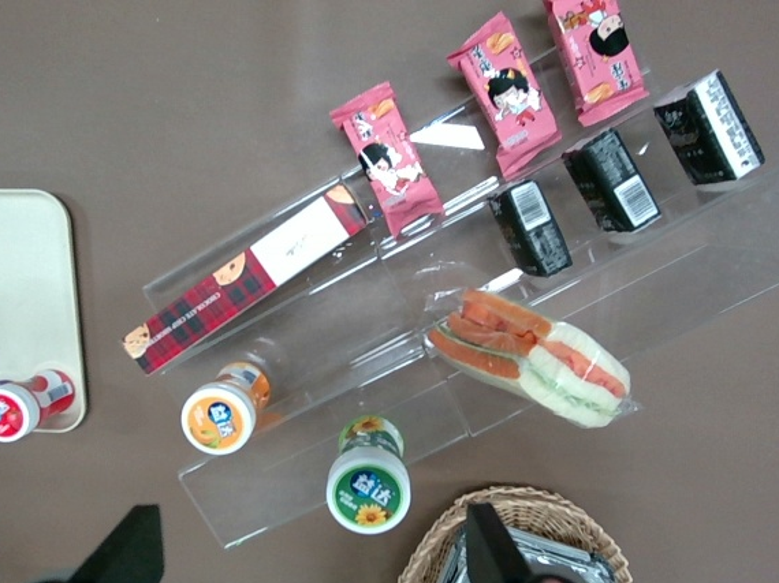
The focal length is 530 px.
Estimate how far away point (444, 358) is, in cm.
38.0
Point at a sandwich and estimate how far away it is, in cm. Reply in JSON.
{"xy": [507, 347], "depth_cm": 30.6}
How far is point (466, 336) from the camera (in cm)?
35.3
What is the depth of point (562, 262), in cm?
39.2
